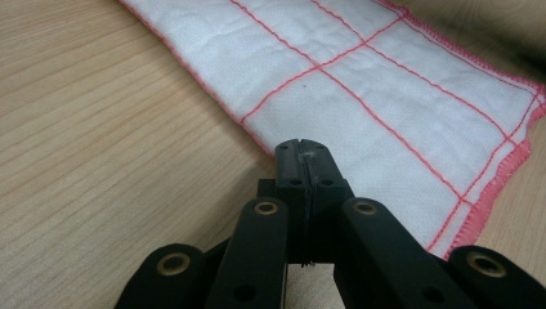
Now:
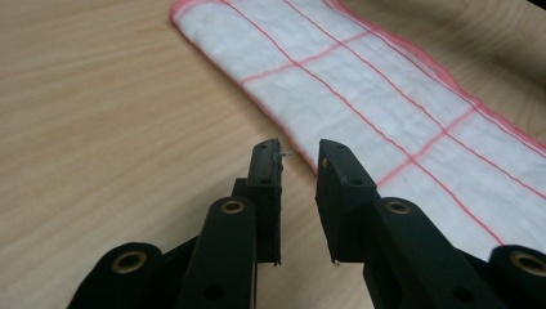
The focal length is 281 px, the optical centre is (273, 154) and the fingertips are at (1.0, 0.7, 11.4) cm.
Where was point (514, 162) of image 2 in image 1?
[436, 70]
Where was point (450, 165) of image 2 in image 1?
[363, 74]
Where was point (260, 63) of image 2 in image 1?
out of view
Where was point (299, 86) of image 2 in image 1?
out of view
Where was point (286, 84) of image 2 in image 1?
out of view
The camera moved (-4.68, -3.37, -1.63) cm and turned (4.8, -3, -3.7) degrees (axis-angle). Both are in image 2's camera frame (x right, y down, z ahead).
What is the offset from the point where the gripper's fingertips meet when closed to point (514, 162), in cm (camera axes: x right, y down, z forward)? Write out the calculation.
In image 1: (436, 70)
Lens distortion: small
Corrected for the turn = (436, 70) rotated by (-4.8, 3, 3.7) degrees = (457, 104)
Parallax in y = 104 − 162 = -58 px
Pixels from centre = 104 − 154 = -50 px
Depth = (focal length × move down − pixels from centre × move ahead) ÷ parallax = (281 × (-3.37) − (-50) × (-1.63)) ÷ (-58) = (-946.97 − 81.5) ÷ (-58) = -1028.47 ÷ (-58) = 17.7 cm
Right of the camera ≈ 15.4 cm
Down from the camera ≈ 0.5 cm
Offset = (right, down, depth) − fingertips = (15.4, 0.5, 17.7) − (1.0, 0.7, 11.4) = (14.4, -0.2, 6.3) cm
Would closing now pinch that exact spot? no
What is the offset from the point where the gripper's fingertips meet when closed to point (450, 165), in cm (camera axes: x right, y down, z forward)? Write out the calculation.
In image 1: (363, 74)
Lens distortion: small
Corrected for the turn = (363, 74) rotated by (-4.8, 3, 3.7) degrees = (382, 104)
Parallax in x = 382 − 450 = -68 px
Pixels from centre = 382 − 273 = 109 px
Depth = (focal length × move right − pixels from centre × move ahead) ÷ parallax = (281 × (-4.68) − 109 × (-1.63)) ÷ (-68) = (-1315.08 − (-177.67)) ÷ (-68) = -1137.41 ÷ (-68) = 16.7 cm
Right of the camera = (x − centre x) × depth ÷ focal length = (450 − 273) × 16.7 ÷ 281 = 10.5 cm
Down from the camera = (y − centre y) × depth ÷ focal length = (165 − 154) × 16.7 ÷ 281 = 0.7 cm
Offset = (right, down, depth) − fingertips = (10.5, 0.7, 16.7) − (1.0, 0.7, 11.4) = (9.5, 0.0, 5.3) cm
Would closing now pinch that exact spot? no
